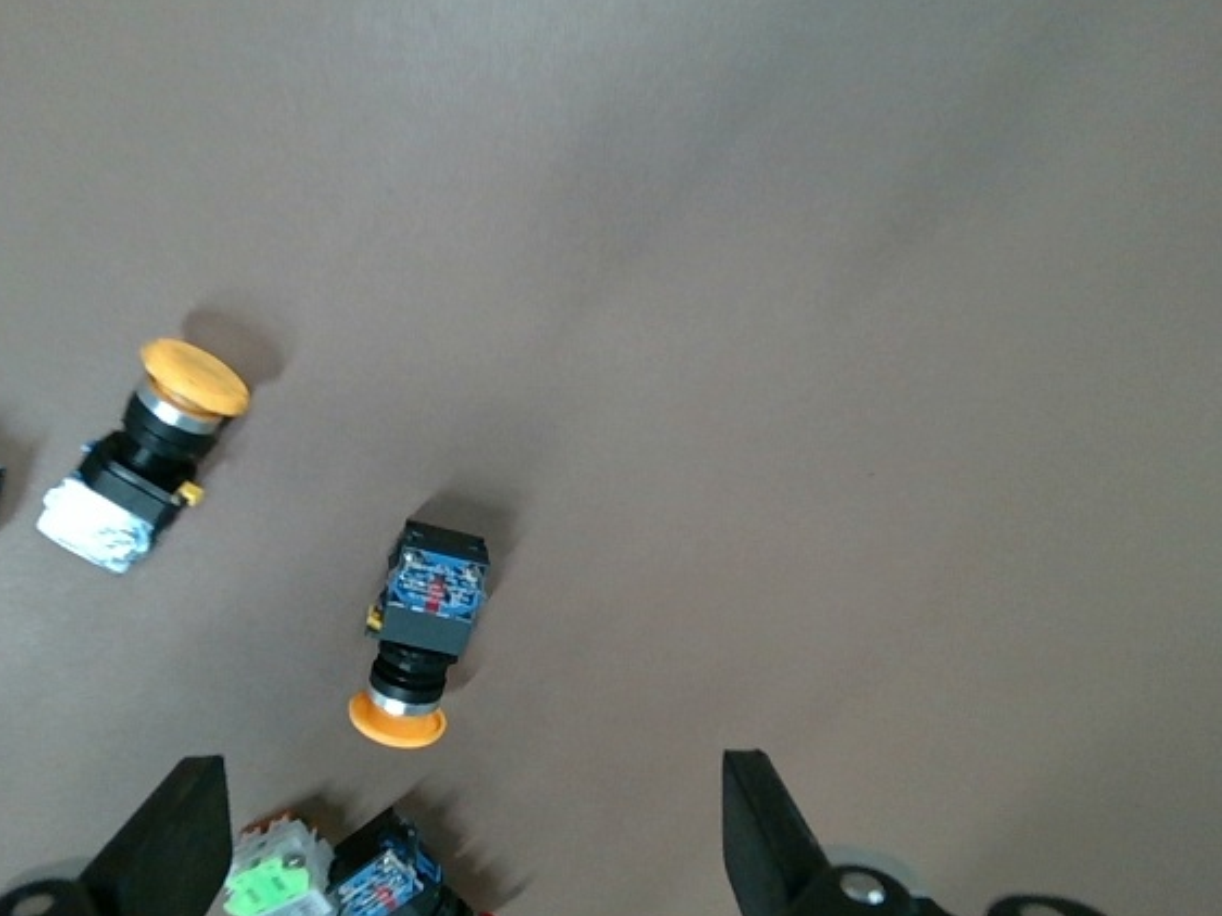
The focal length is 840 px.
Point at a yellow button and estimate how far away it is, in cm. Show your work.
Location: (192, 378)
Edges: (142, 354), (247, 406)
Apparent span = √((247 − 142)² + (406 − 354)²) = 117 px
True span ≈ 3.7 cm
Distance from the camera = focal length × true span ÷ apparent span = 840 × 3.7 ÷ 117 = 26.6 cm
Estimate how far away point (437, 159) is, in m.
0.292
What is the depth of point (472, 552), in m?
0.316
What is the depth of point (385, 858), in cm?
34.6
